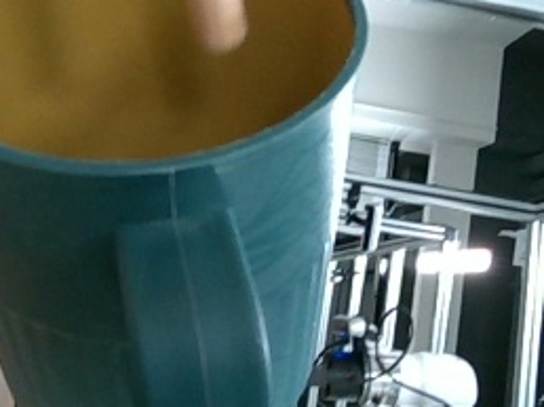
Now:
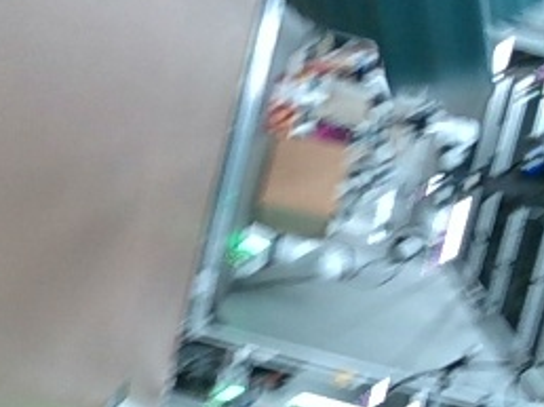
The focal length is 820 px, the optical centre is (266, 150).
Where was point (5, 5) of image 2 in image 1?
out of view
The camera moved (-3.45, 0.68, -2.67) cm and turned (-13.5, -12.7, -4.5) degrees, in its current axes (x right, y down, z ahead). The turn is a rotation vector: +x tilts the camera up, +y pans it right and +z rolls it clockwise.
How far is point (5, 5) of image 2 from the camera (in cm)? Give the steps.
Same point in image 1: out of view, so can't triangulate
Depth: about 56.4 cm
